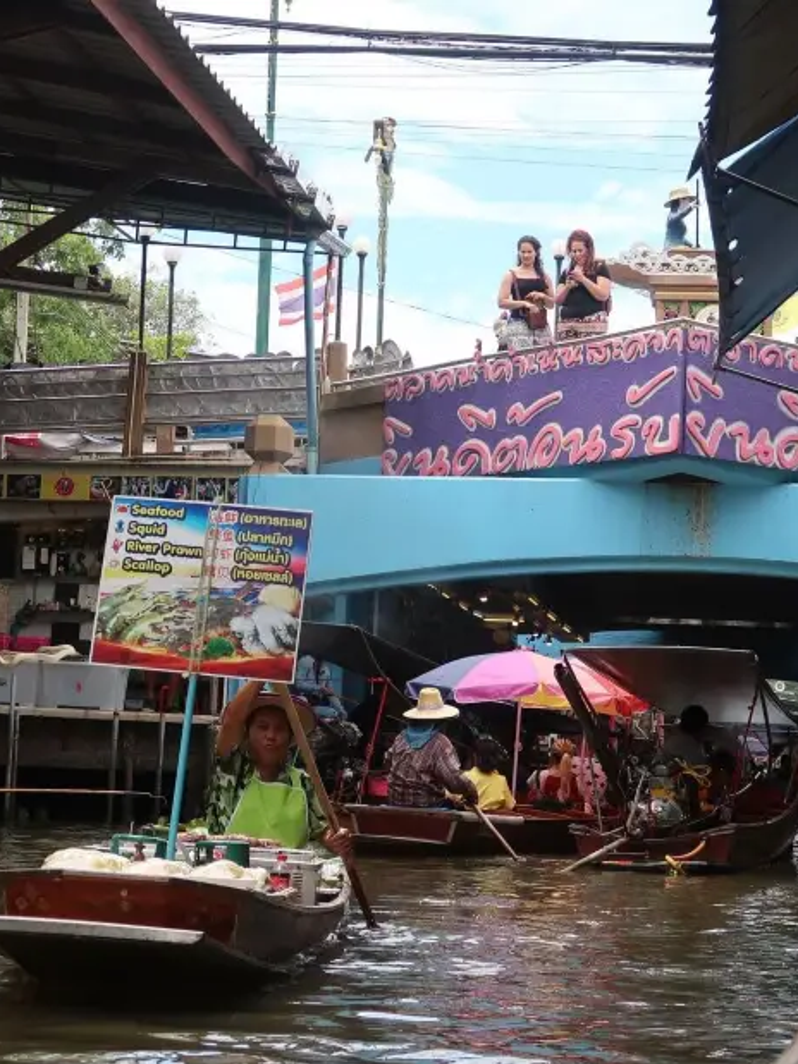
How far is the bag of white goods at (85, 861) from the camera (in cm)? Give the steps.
Opposite edges: (45, 858), (130, 863)
True span: about 36.0 cm
Apparent span = sqrt((130 - 45)^2 + (863 - 858)^2) = 85 px
Focal length: about 1820 px
Distance from the camera = focal length * true span / apparent span = 1820 * 36.0 / 85 = 770.8 cm
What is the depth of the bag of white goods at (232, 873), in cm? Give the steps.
Opposite edges: (191, 868), (266, 882)
True span: about 33.5 cm
Apparent span = sqrt((266 - 191)^2 + (882 - 868)^2) = 76 px
Distance from the camera = focal length * true span / apparent span = 1820 * 33.5 / 76 = 802.2 cm
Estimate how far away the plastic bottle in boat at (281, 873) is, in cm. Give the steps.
Opposite edges: (278, 848), (281, 892)
True span: about 21.2 cm
Apparent span = sqrt((281 - 278)^2 + (892 - 848)^2) = 44 px
Distance from the camera = focal length * true span / apparent span = 1820 * 21.2 / 44 = 876.9 cm
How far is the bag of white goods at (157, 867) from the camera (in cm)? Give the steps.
Opposite edges: (127, 866), (192, 868)
True span: about 27.8 cm
Apparent span = sqrt((192 - 127)^2 + (868 - 866)^2) = 65 px
Distance from the camera = focal length * true span / apparent span = 1820 * 27.8 / 65 = 778.4 cm
